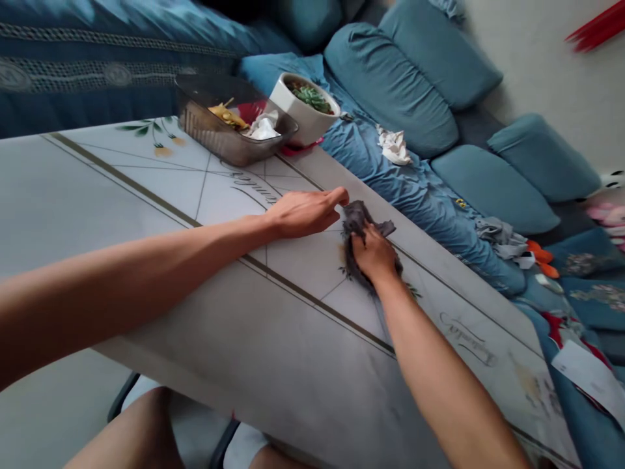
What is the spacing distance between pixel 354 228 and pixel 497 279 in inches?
44.54

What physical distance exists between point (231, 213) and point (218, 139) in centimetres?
14.4

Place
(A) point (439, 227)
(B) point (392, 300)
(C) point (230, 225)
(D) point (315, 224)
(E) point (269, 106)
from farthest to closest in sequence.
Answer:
(A) point (439, 227), (E) point (269, 106), (B) point (392, 300), (D) point (315, 224), (C) point (230, 225)

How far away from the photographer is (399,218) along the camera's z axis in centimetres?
56.7

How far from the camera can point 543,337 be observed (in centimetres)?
93.6

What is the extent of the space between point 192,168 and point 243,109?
21.5 centimetres

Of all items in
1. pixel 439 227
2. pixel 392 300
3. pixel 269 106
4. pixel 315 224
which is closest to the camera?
pixel 315 224

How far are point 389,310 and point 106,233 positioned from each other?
39.8 cm

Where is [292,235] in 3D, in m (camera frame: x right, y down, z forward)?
(-0.029, 0.002, 0.283)

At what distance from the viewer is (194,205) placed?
0.897 ft

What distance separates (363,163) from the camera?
803 mm

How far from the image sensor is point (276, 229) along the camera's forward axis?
0.876 feet

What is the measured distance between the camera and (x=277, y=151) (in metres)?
0.397

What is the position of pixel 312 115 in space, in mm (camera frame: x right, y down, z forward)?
(-1, -282, 362)

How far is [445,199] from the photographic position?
3.429 feet

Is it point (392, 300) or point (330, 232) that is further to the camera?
point (330, 232)

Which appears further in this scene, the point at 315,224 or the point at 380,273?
the point at 380,273

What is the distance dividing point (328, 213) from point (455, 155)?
1.299m

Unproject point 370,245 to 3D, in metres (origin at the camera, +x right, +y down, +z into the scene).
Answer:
(0.105, 0.027, 0.375)

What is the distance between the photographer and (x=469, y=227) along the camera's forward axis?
105.5 centimetres

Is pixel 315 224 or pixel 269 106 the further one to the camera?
pixel 269 106

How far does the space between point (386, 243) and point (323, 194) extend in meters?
0.188

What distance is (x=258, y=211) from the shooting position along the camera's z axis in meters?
0.322
